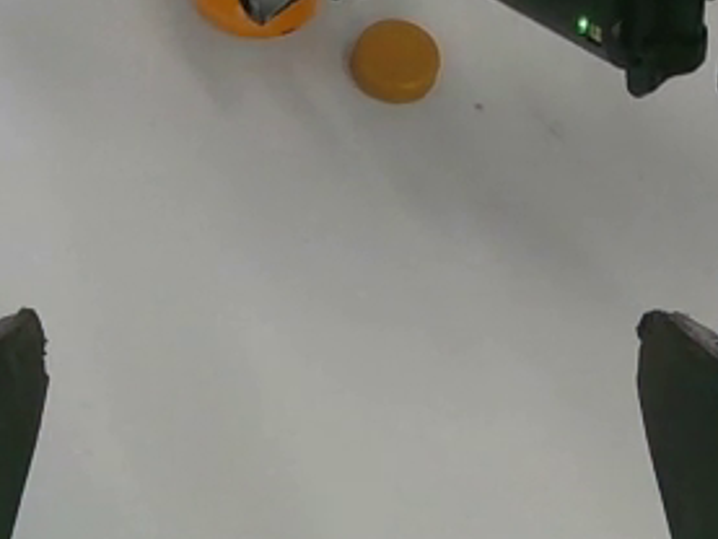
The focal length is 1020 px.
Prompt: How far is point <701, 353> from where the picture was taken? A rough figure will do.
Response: Roughly 5 inches.

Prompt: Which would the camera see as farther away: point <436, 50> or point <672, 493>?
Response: Point <436, 50> lies farther out.

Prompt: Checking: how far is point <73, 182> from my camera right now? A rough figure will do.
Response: 16 inches.

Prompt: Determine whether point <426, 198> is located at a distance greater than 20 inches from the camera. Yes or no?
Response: No

